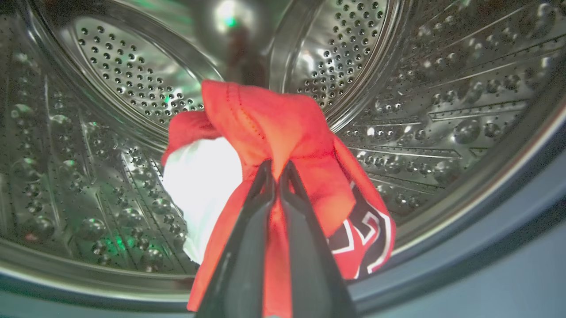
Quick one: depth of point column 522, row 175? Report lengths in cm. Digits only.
12.1
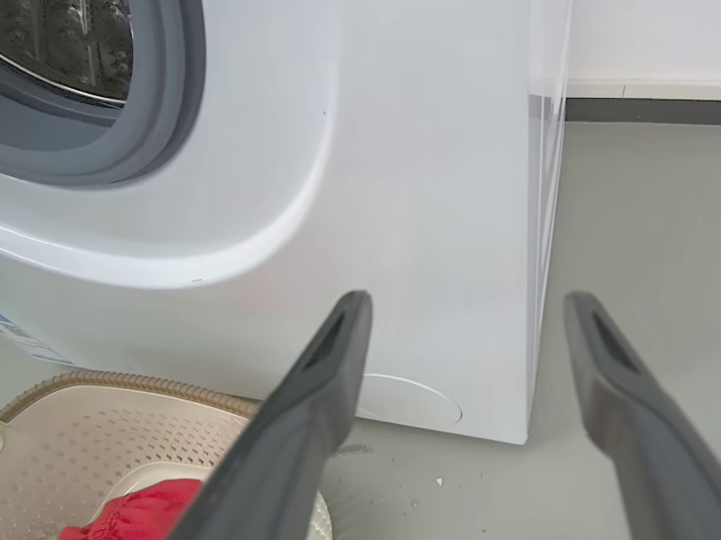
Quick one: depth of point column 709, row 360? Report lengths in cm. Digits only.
46.9
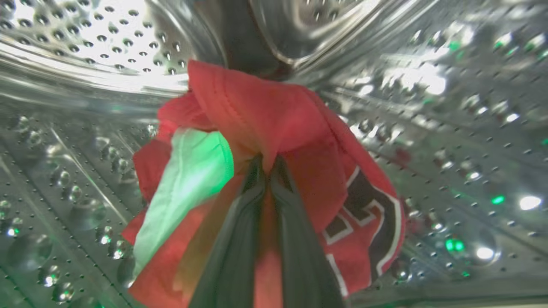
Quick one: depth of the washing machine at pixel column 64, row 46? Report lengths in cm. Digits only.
19.0
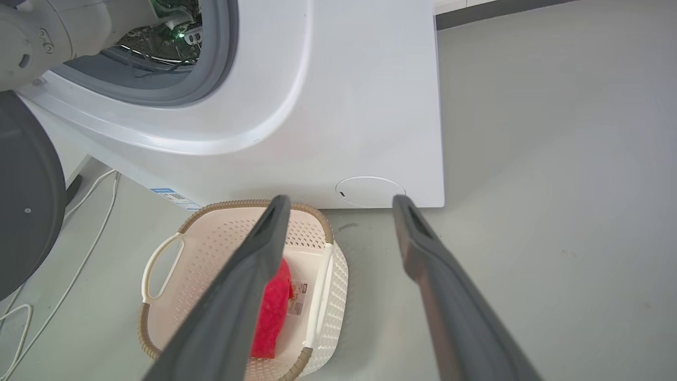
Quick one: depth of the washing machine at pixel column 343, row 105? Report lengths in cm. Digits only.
27.2
